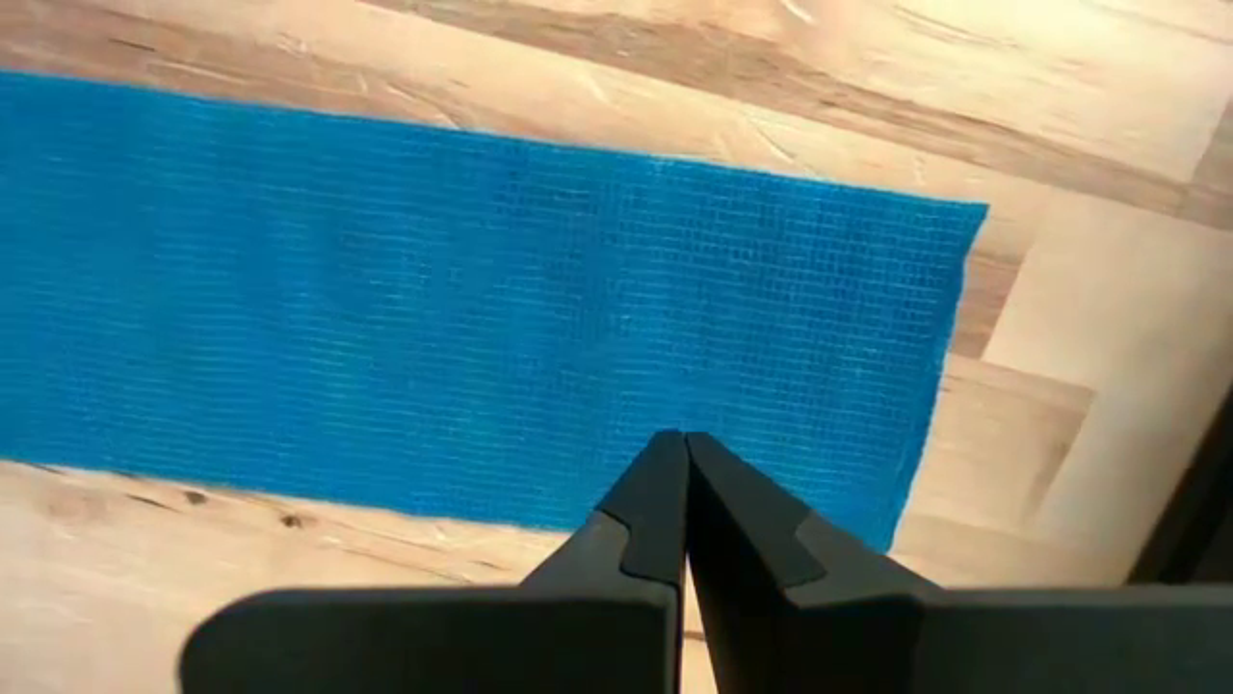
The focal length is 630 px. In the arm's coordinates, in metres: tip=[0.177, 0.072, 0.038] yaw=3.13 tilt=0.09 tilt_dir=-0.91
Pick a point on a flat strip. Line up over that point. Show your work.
Flat strip: at (655, 394)
Going straight down, the gripper lands at: (680, 368)
Gap right in the image ≈ -0.006 m
Gap up in the image ≈ -0.007 m
Image right, in the arm's axes = (cos(yaw), sin(yaw)) = (cos(3.13), sin(3.13)) = (-1.000, 0.012)
Image up, in the arm's axes = (-sin(yaw), cos(yaw)) = (-0.012, -1.000)
Move = gap right × image right + gap up × image up = -0.006 × (-1.000, 0.012) + (-0.007) × (-0.012, -1.000) = (0.006, 0.007) m
New position = tip + move = (0.177, 0.072) + (0.006, 0.007) = (0.183, 0.079) m
Distance to move = √(0.006² + 0.007²) = 0.009 m
Lined up to begin with (within 0.02 m)? 0.009 < 0.02, so yes
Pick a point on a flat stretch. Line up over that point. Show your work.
Flat stretch: at (444, 330)
Going straight down, the gripper lands at: (680, 368)
Gap right in the image ≈ -0.059 m
Gap up in the image ≈ 0.008 m
Image right, in the arm's axes = (cos(yaw), sin(yaw)) = (cos(3.13), sin(3.13)) = (-1.000, 0.012)
Image up, in the arm's axes = (-sin(yaw), cos(yaw)) = (-0.012, -1.000)
Move = gap right × image right + gap up × image up = -0.059 × (-1.000, 0.012) + 0.008 × (-0.012, -1.000) = (0.059, -0.009) m
New position = tip + move = (0.177, 0.072) + (0.059, -0.009) = (0.236, 0.063) m
Distance to move = √(0.059² + (-0.009)²) = 0.060 m
Lined up to begin with (within 0.02 m)? 0.060 ≥ 0.02, so no
